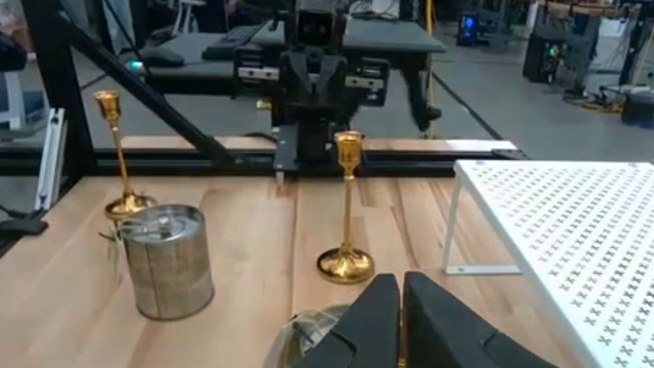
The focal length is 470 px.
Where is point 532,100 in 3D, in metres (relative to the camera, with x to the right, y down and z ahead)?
(1.953, -0.795, 4.392)

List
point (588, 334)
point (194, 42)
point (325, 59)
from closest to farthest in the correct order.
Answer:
1. point (588, 334)
2. point (325, 59)
3. point (194, 42)

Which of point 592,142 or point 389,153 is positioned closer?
point 389,153

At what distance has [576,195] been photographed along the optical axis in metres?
0.418

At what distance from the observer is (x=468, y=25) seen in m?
5.442

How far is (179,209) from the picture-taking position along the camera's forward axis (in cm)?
47.8

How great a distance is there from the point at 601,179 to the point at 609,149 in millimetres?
3389

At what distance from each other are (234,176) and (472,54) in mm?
5343

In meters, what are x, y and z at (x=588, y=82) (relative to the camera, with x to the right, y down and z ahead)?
(2.462, -0.952, 4.312)

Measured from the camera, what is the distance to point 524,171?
0.466 meters

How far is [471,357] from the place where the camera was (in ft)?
0.210

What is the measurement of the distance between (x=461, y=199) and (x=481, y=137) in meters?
2.920

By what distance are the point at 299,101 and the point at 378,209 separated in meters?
0.211

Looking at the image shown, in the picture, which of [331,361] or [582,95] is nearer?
[331,361]

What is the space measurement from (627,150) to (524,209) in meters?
3.541

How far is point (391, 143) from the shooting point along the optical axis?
91.3 centimetres

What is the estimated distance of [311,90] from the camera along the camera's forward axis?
525mm

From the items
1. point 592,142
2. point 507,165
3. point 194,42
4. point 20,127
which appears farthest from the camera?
point 592,142

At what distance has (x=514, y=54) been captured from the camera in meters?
5.563

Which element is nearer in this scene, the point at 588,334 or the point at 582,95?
the point at 588,334

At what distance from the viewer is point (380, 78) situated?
57.5 centimetres

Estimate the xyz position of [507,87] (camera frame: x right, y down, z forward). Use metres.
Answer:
(1.861, -0.992, 4.778)

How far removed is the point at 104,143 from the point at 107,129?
27 millimetres
